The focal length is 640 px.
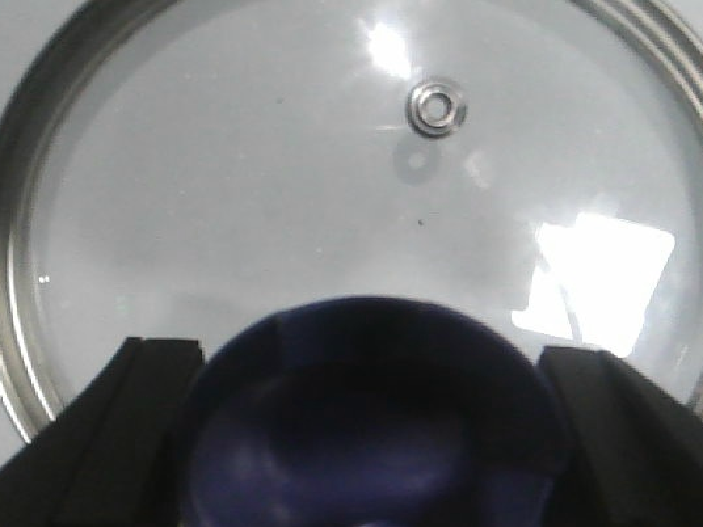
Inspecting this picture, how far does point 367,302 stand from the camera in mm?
89

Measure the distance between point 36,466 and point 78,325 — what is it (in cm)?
8.5

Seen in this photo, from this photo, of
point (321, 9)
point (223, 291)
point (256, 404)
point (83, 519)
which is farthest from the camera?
point (223, 291)

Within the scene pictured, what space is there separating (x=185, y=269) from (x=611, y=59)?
0.10 m

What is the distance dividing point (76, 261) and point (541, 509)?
0.11m

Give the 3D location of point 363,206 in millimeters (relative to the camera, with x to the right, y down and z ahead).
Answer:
(3, -13, 143)

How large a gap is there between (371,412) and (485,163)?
6.8cm

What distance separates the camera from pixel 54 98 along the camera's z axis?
13.2cm

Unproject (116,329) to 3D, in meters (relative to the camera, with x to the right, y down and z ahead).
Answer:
(-0.056, 0.016, 0.156)

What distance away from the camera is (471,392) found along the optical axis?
0.301ft

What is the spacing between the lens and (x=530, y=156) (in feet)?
0.45

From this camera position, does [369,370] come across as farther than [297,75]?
No

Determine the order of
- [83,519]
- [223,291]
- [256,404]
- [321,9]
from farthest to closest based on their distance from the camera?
[223,291], [321,9], [256,404], [83,519]

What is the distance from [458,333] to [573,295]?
70mm

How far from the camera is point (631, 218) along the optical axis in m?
0.14

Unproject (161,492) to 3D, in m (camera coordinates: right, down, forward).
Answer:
(-0.024, 0.029, 0.084)

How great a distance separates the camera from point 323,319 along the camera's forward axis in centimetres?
9.0

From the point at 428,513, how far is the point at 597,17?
0.323ft

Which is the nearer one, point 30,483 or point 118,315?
point 30,483

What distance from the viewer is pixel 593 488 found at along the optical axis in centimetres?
8.1

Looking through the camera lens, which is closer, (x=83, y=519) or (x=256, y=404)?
(x=83, y=519)

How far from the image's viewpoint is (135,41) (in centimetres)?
13.1

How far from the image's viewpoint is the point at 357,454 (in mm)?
93
